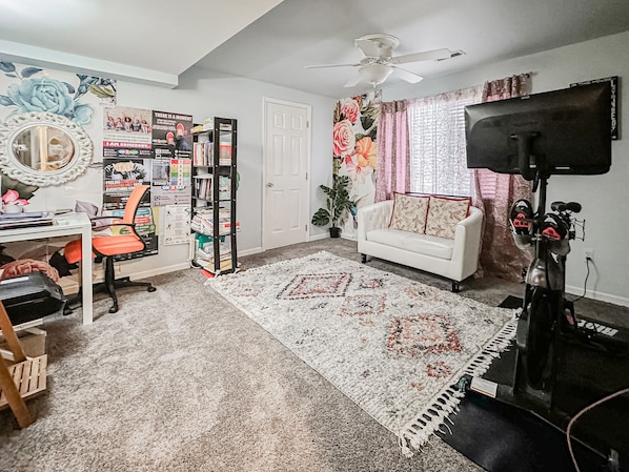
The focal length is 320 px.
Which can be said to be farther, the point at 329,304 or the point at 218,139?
the point at 218,139

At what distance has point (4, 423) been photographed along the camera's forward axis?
1.53 meters

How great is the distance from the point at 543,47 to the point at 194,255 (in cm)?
427

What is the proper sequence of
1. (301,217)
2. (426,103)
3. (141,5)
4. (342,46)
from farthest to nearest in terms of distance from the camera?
(301,217)
(426,103)
(342,46)
(141,5)

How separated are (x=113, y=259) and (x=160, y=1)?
219 centimetres

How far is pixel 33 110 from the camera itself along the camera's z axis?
2.82 metres

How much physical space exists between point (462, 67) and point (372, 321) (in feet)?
9.94

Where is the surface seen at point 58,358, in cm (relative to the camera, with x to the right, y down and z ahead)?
(-158, 76, 203)

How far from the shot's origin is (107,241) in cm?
286

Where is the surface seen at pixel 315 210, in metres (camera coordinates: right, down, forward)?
(0.01, -0.42, 5.29)

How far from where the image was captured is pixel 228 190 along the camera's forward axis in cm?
355

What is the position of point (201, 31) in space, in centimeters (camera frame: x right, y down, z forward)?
(-79, -145, 227)

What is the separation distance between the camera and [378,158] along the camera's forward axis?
185 inches

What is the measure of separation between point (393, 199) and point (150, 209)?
9.60 ft

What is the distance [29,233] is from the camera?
2279 mm

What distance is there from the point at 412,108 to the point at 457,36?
1474mm

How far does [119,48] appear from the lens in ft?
8.60

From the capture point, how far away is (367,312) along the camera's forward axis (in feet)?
8.68

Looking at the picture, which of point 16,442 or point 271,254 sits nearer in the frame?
point 16,442

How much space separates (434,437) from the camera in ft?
4.69

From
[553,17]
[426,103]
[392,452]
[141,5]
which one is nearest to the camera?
[392,452]

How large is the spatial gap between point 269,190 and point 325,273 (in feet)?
5.43

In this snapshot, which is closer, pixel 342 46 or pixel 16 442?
pixel 16 442
